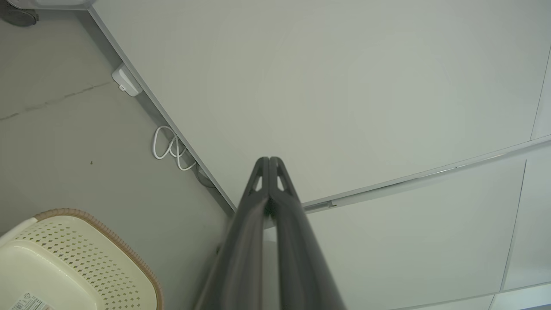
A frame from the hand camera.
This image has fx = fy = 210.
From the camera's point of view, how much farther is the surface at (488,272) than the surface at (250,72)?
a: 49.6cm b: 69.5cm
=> a
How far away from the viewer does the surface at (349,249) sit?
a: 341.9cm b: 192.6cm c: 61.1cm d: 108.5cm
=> d
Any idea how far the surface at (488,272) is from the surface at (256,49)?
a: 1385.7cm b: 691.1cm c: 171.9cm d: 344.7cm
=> c
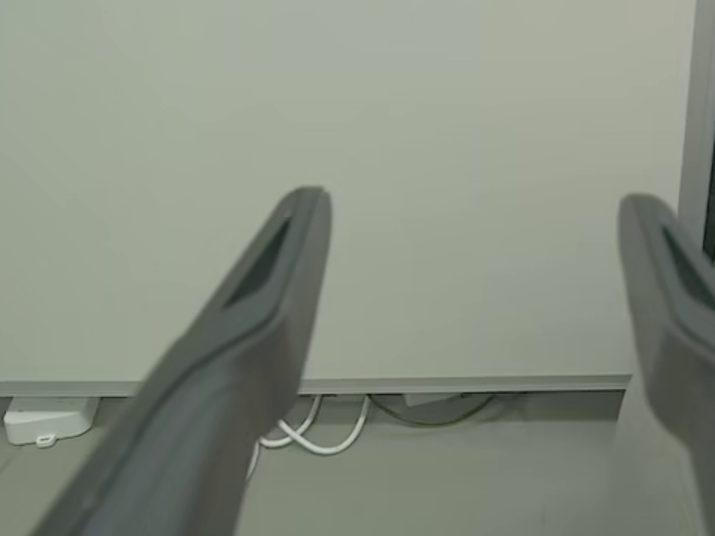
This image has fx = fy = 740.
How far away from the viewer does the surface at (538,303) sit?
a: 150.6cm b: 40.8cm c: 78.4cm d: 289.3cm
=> c
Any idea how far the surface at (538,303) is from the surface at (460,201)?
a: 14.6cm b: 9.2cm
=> a
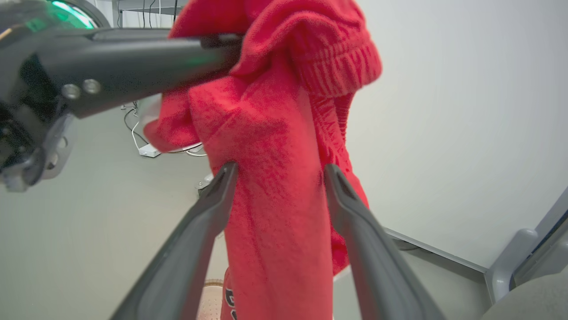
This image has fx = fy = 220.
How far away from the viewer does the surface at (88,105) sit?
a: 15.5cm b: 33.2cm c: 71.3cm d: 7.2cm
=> d
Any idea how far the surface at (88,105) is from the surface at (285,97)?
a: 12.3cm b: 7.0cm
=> b
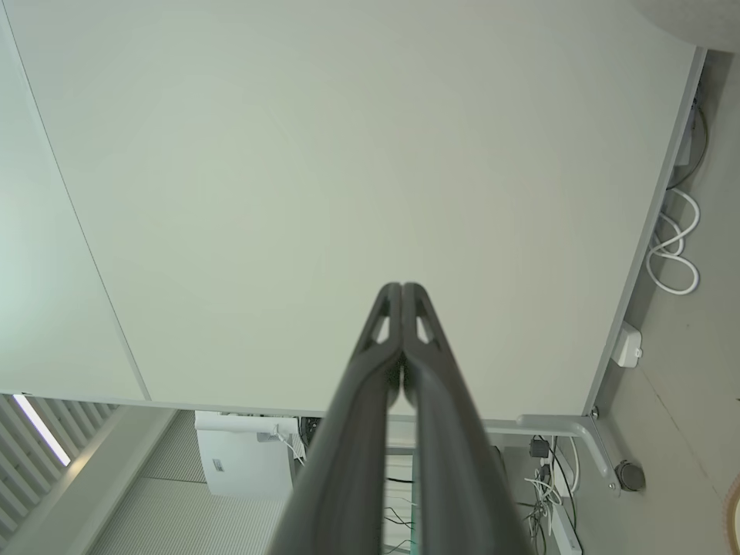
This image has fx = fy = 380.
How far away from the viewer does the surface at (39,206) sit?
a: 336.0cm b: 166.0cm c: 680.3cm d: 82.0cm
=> d
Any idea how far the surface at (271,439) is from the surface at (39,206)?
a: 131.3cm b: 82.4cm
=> b
